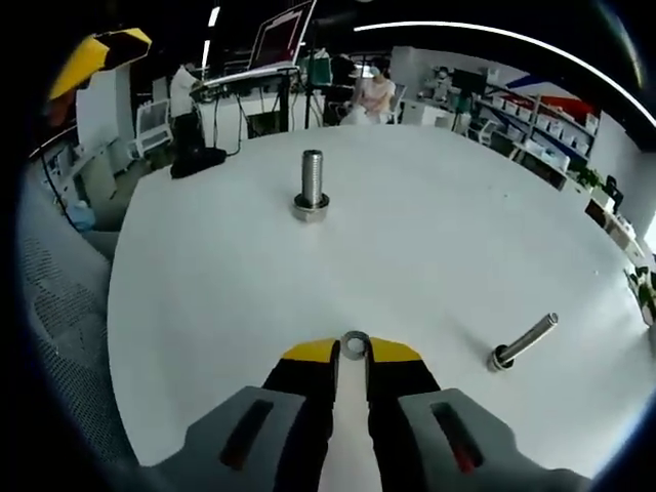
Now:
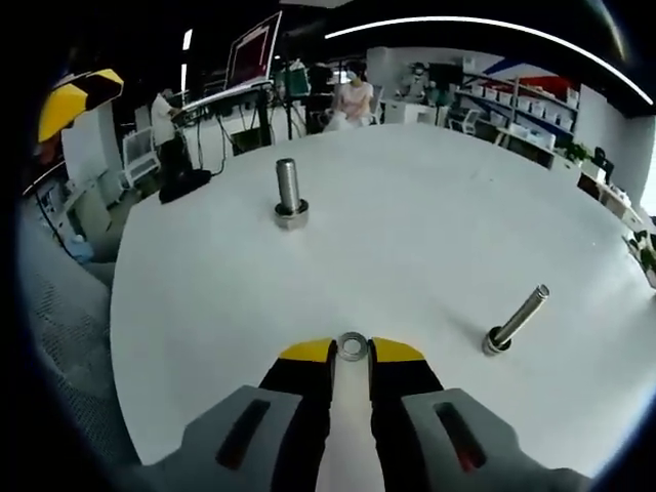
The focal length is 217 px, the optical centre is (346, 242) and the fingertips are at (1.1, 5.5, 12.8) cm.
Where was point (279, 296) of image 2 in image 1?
[290, 292]
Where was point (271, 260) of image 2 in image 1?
[285, 253]
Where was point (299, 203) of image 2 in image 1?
[321, 197]
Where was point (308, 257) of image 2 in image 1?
[323, 254]
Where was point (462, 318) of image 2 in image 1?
[471, 334]
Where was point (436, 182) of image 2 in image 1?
[453, 193]
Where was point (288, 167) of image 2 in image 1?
[315, 159]
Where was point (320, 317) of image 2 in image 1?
[328, 317]
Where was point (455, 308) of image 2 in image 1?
[465, 322]
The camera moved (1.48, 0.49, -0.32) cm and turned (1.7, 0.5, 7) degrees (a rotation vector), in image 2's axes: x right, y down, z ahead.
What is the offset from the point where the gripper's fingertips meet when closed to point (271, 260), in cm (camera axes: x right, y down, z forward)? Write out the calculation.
In image 1: (285, 253)
Lens distortion: too large to triangulate
Depth by eye ≈ 17.9 cm
Right of the camera ≈ -6.6 cm
Down from the camera ≈ 1.6 cm
From the fingertips = (right, down, depth) - fingertips = (-6.6, 1.6, 17.9) - (1.1, 5.5, 12.8) = (-7.7, -3.9, 5.1) cm
Would closing now pinch that exact spot? no
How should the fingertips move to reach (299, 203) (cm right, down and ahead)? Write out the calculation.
In image 1: (321, 197)
Lens distortion: small
Without the rotation = (321, 197) rotated by (-1.7, -0.5, -7) degrees = (314, 207)
Parallax in x = 314 - 299 = 15 px
Pixels from centre = 314 - 346 = -32 px
Depth = (focal length · move right - pixels from centre · move ahead) / parallax = (217 · 1.48 - (-32) · (-0.32)) / 15 = (321.16 - 10.24) / 15 = 310.92 / 15 = 20.7 cm
Right of the camera = (x - centre x) · depth / focal length = (299 - 346) · 20.7 / 217 = -4.5 cm
Down from the camera = (y - centre y) · depth / focal length = (203 - 242) · 20.7 / 217 = -3.7 cm
From the fingertips = (right, down, depth) - fingertips = (-4.5, -3.7, 20.7) - (1.1, 5.5, 12.8) = (-5.6, -9.2, 7.9) cm
Would closing now pinch that exact spot? no
